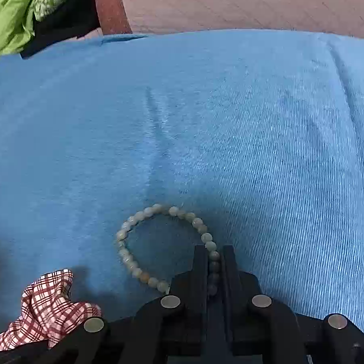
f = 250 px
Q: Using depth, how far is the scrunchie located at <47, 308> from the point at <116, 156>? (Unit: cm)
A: 12.3 centimeters
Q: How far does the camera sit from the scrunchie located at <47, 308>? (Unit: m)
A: 0.099 meters
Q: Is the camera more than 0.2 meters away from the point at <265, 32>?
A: yes
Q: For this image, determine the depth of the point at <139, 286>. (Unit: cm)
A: 12.4 centimeters
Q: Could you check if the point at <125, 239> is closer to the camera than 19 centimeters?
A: yes
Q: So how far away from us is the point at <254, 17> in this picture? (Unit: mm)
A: 311 millimeters
